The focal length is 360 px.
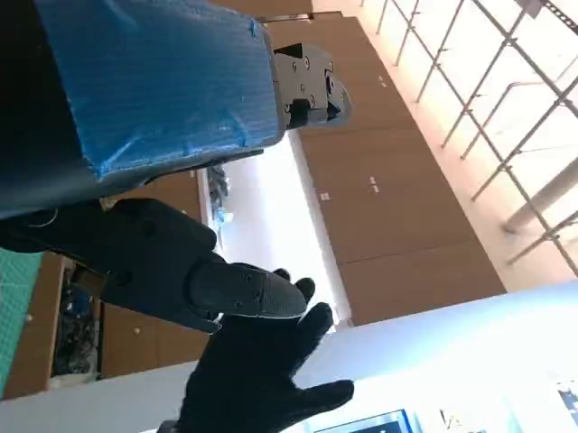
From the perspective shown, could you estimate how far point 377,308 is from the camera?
1739mm

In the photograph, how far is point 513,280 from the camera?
2.240 m

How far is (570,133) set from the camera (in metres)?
2.290

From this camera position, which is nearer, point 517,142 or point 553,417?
point 553,417

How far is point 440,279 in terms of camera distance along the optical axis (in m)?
1.813

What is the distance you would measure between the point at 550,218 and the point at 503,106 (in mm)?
907

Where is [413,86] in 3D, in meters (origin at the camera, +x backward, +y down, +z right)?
(-3.203, -1.208, 1.140)

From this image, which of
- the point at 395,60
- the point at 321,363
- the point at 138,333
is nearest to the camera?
the point at 321,363

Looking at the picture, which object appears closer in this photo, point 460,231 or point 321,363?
point 321,363

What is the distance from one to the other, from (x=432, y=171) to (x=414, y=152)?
0.547 ft

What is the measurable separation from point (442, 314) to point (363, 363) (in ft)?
1.158

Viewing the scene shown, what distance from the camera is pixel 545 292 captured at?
1342 mm

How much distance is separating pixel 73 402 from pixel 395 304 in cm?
136.9

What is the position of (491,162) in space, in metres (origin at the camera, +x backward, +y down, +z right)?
(-2.659, -0.424, 1.543)

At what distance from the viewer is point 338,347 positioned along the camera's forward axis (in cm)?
118.5

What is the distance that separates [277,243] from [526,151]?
1.938m

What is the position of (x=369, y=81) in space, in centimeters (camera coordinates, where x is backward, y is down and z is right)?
(-253.4, -98.6, 58.9)

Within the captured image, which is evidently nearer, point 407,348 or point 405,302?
point 407,348

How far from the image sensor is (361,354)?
117.3 centimetres

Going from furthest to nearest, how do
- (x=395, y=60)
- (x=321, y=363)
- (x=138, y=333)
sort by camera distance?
(x=395, y=60)
(x=138, y=333)
(x=321, y=363)

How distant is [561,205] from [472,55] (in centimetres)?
139.3

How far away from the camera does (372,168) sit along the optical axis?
2163 millimetres

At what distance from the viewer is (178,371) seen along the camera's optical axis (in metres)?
1.126
